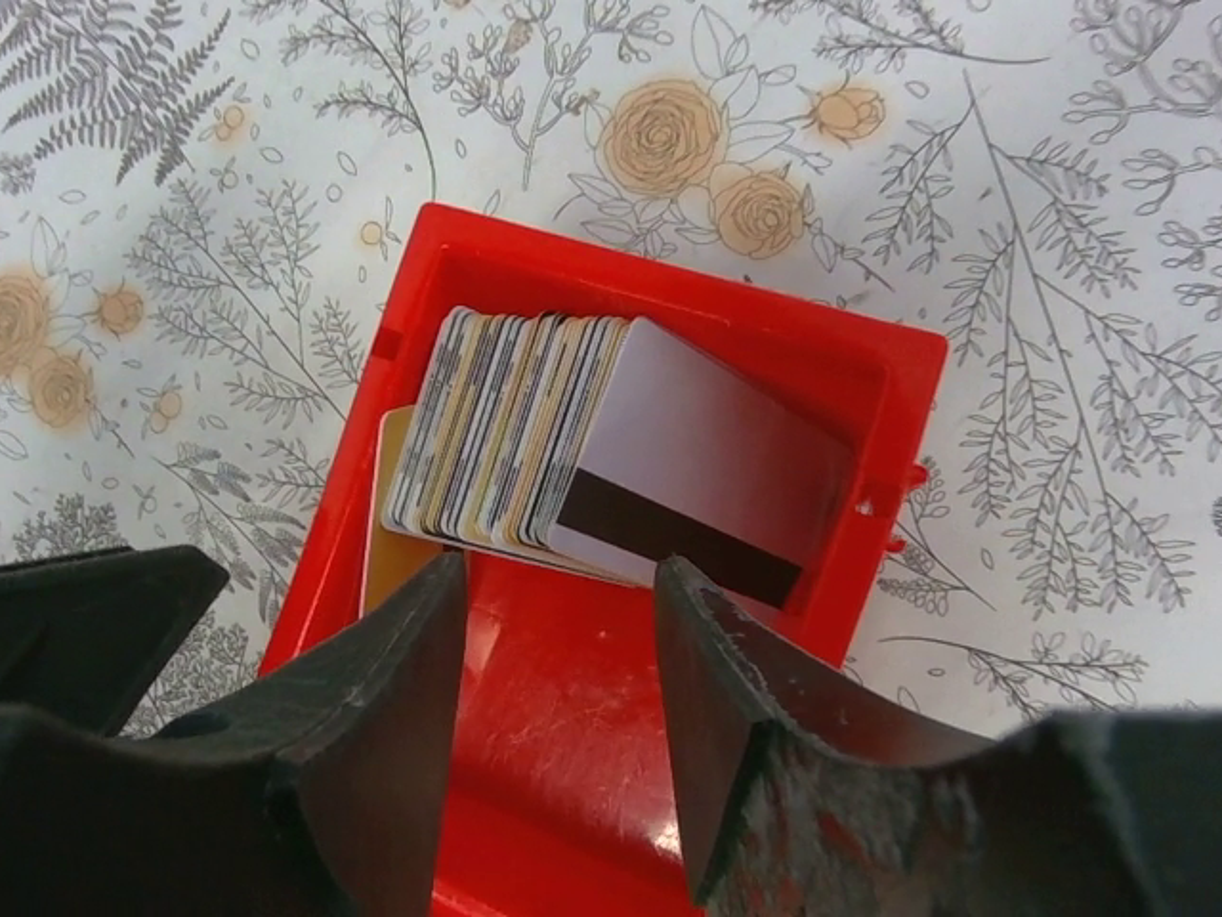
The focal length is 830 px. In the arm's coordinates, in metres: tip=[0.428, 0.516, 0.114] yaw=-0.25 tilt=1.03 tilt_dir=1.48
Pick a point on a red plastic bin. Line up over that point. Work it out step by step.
Red plastic bin: at (558, 810)
Going straight down, the gripper lands at: (602, 571)
Error right in the image ≈ -0.029 m
Error up in the image ≈ -0.070 m
Image right, in the arm's axes = (cos(yaw), sin(yaw)) = (cos(-0.25), sin(-0.25)) = (0.969, -0.247)
Image up, in the arm's axes = (-sin(yaw), cos(yaw)) = (0.247, 0.969)
Move = error right * image right + error up * image up = -0.029 * (0.969, -0.247) + (-0.070) * (0.247, 0.969) = (-0.045, -0.061) m
Goal = tip + move = (0.428, 0.516) + (-0.045, -0.061) = (0.383, 0.455) m
Distance to move = sqrt((-0.045)^2 + (-0.061)^2) = 0.076 m
Lined up before the move (within 0.02 m)? 0.076 >= 0.02, so no
